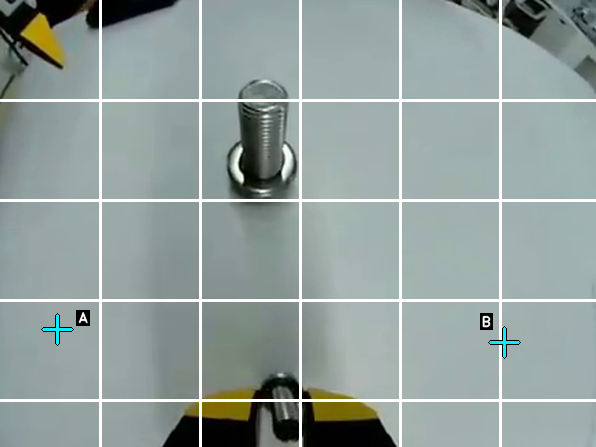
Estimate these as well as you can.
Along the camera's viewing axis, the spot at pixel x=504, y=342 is 14.4 centimetres out.
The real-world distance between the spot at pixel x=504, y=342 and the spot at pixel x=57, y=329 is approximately 27.7 centimetres.
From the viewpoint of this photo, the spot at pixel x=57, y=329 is 11.8 centimetres away.
